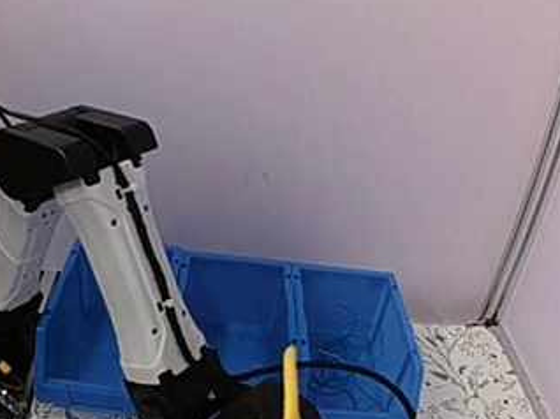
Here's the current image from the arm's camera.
the point at (471,277) depth estimate - 1002 millimetres
d(the point at (342,307), the point at (441,303)) - 249 millimetres
the point at (441,303) vs the point at (553,342) closest - the point at (553,342)
the point at (29,242) vs the point at (342,307) nearer camera - the point at (29,242)
